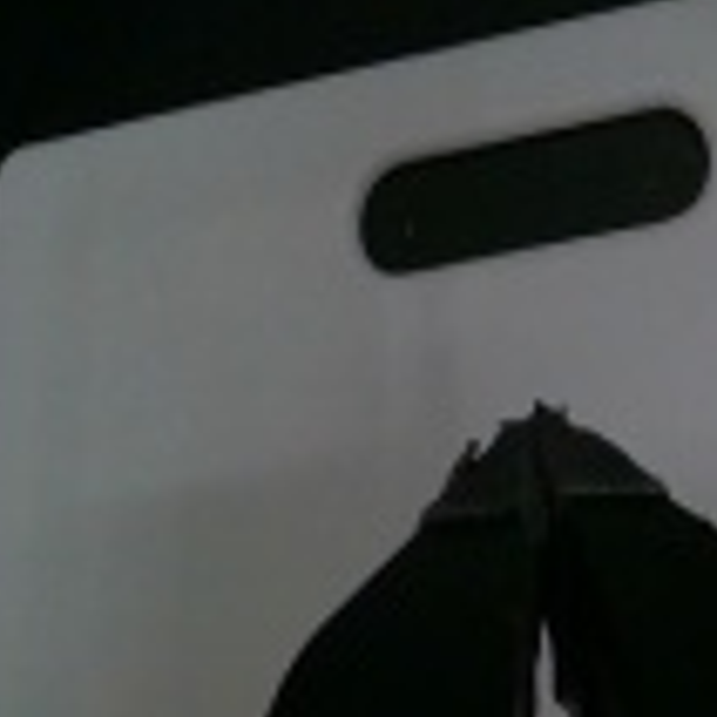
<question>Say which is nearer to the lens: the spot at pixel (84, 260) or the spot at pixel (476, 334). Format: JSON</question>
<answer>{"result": "spot at pixel (476, 334)"}</answer>
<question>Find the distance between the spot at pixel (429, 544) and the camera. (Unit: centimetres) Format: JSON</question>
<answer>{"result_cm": 10.5}</answer>
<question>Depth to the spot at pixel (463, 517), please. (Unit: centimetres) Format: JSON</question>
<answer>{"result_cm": 11.0}</answer>
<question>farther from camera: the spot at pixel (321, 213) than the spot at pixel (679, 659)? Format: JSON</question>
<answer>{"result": true}</answer>
